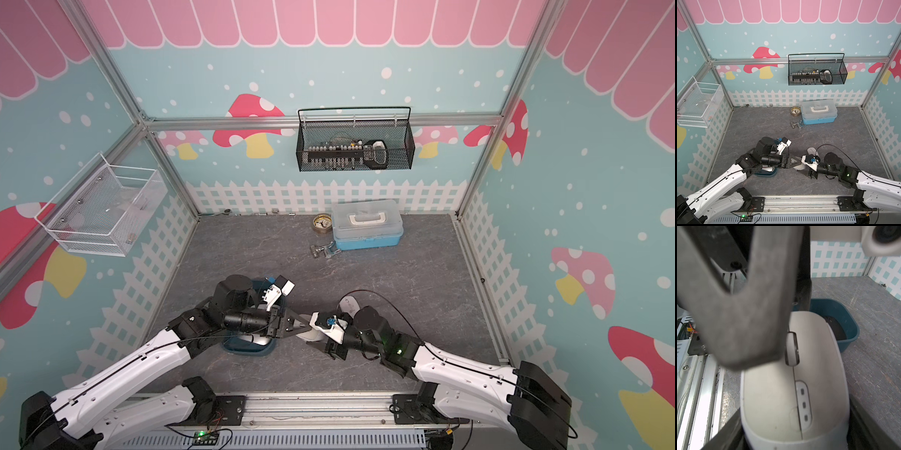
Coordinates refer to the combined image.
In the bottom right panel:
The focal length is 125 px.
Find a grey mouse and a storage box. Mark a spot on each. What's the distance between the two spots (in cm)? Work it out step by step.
Grey mouse: pixel (794, 390), depth: about 6.8 cm
Storage box: pixel (835, 311), depth: about 41.5 cm
Offset in the image plane: about 15.5 cm
Depth offset = 41.5 - 6.8 = 34.7 cm
Distance = sqrt(offset in the image plane^2 + depth offset^2) = sqrt(15.5^2 + 34.7^2) = 38.0 cm
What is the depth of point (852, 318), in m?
0.351
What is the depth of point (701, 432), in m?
0.210
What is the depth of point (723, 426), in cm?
6.9
